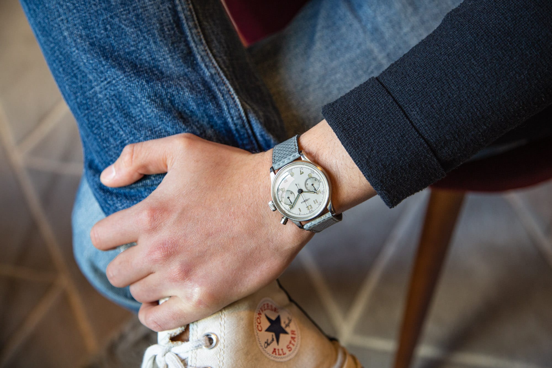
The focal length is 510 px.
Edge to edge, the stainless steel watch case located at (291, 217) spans 4 centimeters.
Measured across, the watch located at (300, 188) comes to 4 centimeters.
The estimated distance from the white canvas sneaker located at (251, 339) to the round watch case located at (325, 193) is 11 centimeters.
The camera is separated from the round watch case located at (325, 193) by 32 centimeters.
